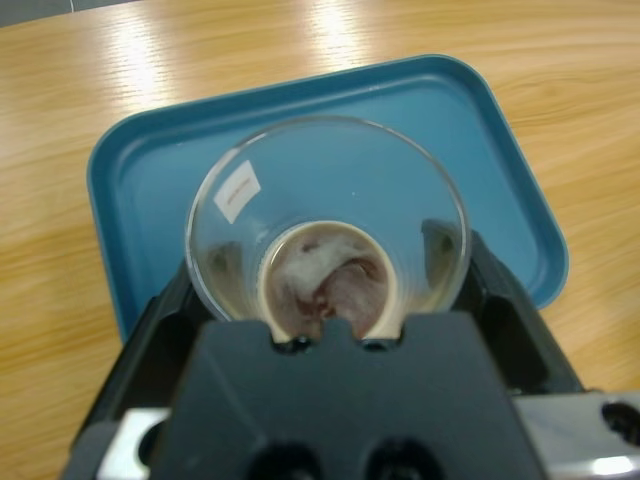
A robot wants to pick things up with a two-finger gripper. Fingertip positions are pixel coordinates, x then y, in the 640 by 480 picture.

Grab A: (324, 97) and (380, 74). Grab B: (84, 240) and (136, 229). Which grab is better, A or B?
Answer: B

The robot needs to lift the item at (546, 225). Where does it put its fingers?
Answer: [[291, 76], [305, 117]]

